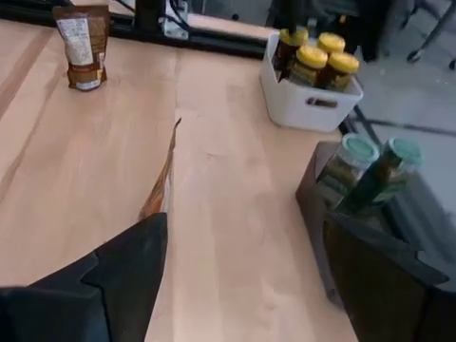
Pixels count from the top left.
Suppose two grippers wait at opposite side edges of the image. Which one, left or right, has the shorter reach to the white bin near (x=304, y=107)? Right.
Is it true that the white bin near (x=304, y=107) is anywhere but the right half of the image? No.
